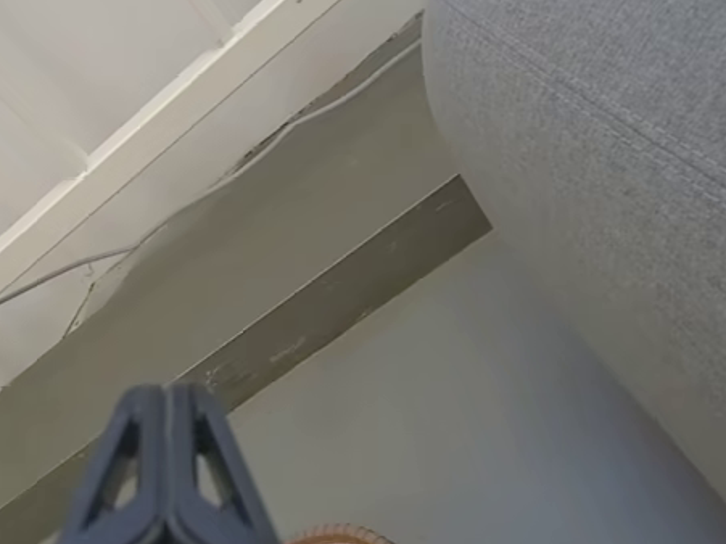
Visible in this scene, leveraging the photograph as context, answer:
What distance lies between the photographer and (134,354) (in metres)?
0.857

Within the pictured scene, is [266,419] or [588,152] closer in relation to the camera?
[588,152]

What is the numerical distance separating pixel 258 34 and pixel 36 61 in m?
0.347

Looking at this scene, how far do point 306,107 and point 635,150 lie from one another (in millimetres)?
761

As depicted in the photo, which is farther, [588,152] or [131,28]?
[131,28]

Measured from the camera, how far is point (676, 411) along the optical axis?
0.360m

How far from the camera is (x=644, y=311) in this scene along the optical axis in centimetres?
31.6

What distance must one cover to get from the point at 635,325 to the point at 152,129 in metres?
0.560

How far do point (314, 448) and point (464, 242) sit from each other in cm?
23.8

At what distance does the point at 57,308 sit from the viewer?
41.98 inches

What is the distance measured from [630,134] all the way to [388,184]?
50.5 centimetres

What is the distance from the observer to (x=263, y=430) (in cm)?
75.8

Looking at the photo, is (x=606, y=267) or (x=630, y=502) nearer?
(x=606, y=267)

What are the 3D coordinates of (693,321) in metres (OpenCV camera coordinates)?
(0.102, 0.017, 0.286)

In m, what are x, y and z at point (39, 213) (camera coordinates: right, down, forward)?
(-0.334, -0.065, 0.785)

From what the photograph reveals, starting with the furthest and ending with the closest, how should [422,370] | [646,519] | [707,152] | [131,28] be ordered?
1. [131,28]
2. [422,370]
3. [646,519]
4. [707,152]

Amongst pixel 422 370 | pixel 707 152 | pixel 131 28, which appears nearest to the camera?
pixel 707 152

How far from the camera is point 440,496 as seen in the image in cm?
61.5

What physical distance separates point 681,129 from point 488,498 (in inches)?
14.68

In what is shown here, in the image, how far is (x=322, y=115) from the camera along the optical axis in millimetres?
976

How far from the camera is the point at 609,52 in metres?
0.323

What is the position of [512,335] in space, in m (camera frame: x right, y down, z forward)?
(0.115, 0.053, 0.686)

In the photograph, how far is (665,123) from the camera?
0.292m
